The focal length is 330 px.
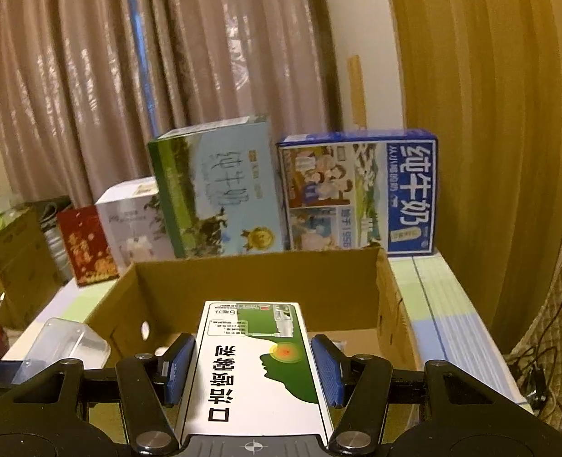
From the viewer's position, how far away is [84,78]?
1.303 meters

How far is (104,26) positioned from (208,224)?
1.294 meters

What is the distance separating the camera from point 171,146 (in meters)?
0.522

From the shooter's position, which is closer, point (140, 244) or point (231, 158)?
point (231, 158)

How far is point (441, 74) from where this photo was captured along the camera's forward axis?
1.871 ft

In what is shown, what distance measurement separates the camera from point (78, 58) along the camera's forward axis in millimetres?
1263

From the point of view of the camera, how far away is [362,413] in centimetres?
6.4

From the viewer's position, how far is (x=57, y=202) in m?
1.426

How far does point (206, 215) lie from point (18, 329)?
99.9 cm

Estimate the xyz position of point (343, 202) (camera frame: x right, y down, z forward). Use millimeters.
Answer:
(109, -47, 592)

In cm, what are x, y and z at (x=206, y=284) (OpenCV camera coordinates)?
(-9.7, 7.3, 43.8)

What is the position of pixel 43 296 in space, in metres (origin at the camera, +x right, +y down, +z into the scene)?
(-0.995, 0.268, 1.161)

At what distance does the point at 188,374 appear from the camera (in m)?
0.100

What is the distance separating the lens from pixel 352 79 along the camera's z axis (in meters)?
0.948

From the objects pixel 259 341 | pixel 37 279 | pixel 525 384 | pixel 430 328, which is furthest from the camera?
pixel 37 279

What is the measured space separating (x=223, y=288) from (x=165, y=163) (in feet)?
0.781

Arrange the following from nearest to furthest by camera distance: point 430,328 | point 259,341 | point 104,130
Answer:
point 259,341 < point 430,328 < point 104,130

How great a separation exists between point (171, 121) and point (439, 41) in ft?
3.809

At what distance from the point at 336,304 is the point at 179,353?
0.353 metres

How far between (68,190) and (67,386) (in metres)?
1.761

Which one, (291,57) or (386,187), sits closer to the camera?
(386,187)

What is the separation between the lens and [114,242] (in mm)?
597

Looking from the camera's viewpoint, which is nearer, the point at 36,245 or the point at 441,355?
the point at 441,355
